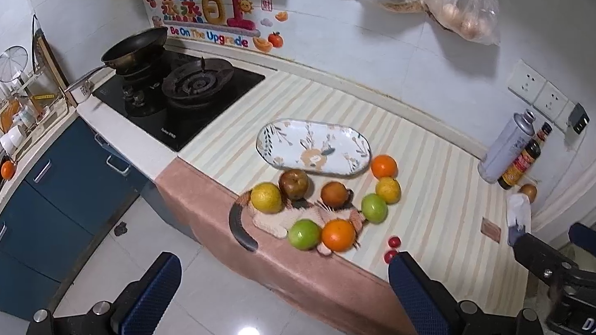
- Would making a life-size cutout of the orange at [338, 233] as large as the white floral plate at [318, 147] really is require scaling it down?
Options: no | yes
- no
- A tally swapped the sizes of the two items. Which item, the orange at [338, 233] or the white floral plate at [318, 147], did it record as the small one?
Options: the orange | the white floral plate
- the white floral plate
